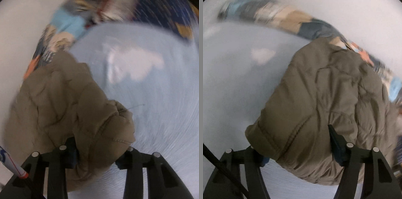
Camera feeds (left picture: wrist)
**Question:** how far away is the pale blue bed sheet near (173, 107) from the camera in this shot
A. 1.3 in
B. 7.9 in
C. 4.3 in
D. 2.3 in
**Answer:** C.

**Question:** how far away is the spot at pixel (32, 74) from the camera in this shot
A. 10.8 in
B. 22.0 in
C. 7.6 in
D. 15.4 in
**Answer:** C.

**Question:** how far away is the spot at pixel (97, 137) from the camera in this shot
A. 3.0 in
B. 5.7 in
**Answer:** A.

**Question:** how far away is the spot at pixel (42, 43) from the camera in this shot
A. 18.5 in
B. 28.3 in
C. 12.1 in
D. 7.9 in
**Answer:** A.

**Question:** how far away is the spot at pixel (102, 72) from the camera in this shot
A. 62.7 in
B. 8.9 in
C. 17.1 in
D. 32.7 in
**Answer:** B.

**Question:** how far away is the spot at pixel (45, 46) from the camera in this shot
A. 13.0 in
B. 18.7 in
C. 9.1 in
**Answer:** B.

